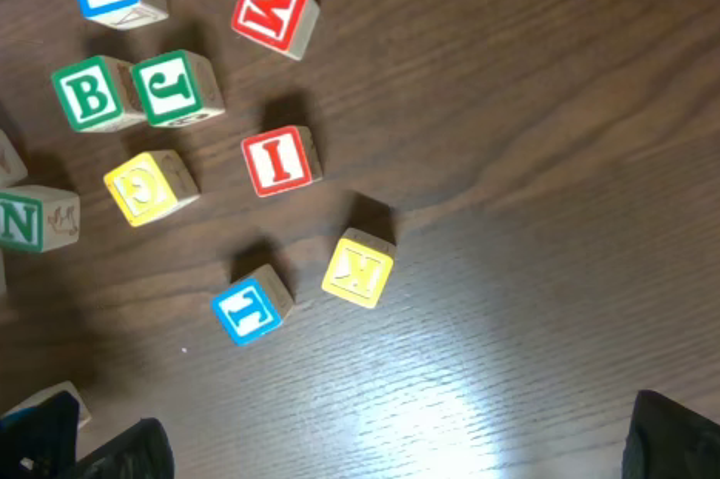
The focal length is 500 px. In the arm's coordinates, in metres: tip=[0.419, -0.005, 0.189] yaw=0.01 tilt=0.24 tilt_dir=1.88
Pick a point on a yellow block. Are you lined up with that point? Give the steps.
Yellow block: pixel (363, 261)
Going straight down, the gripper lands at: (410, 257)
Error right in the picture ≈ -0.024 m
Error up in the picture ≈ 0.003 m
Picture right, in the arm's axes = (cos(yaw), sin(yaw)) = (cos(0.01), sin(0.01)) = (1.000, 0.010)
Picture up, in the arm's axes = (-sin(yaw), cos(yaw)) = (-0.010, 1.000)
Move = error right · picture right + error up · picture up = -0.024 · (1.000, 0.010) + 0.003 · (-0.010, 1.000) = (-0.024, 0.003) m
New position = tip + move = (0.419, -0.005) + (-0.024, 0.003) = (0.395, -0.002) m
Length of the move = √((-0.024)² + 0.003²) = 0.024 m
Lined up (within 0.02 m)? 0.024 ≥ 0.02, so no
